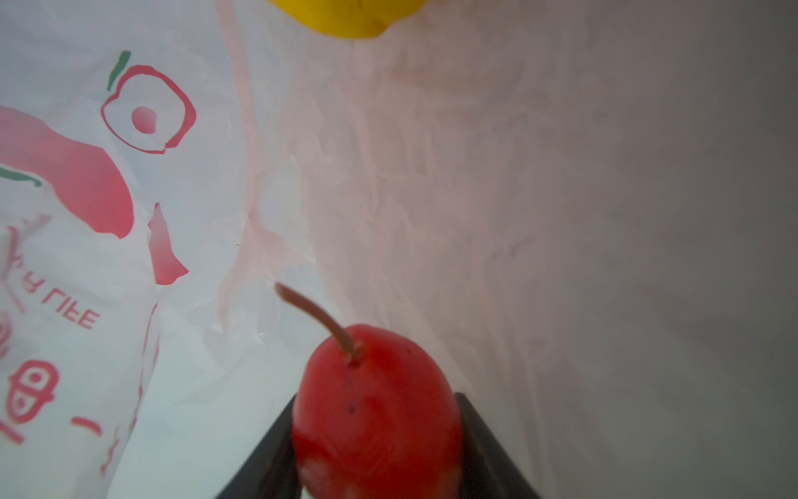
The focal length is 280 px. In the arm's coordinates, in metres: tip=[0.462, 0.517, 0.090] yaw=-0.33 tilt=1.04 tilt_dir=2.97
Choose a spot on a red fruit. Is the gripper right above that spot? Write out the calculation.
Red fruit: pixel (376, 432)
Spot straight below the gripper: (499, 327)
Gap right in the image ≈ 0.016 m (measured in the arm's xy plane; from this camera angle, the point appears left of the landing spot)
Gap up in the image ≈ 0.027 m (measured in the arm's xy plane; from this camera angle, the point appears below the landing spot)
Image right, in the arm's axes = (cos(yaw), sin(yaw)) = (cos(-0.33), sin(-0.33)) = (0.946, -0.324)
Image up, in the arm's axes = (-sin(yaw), cos(yaw)) = (0.324, 0.946)
Move = gap right × image right + gap up × image up = 0.016 × (0.946, -0.324) + 0.027 × (0.324, 0.946) = (0.024, 0.020) m
New position = tip + move = (0.462, 0.517) + (0.024, 0.020) = (0.486, 0.537) m
Distance to move = √(0.024² + 0.020²) = 0.031 m
Lined up (within 0.02 m)? 0.031 ≥ 0.02, so no
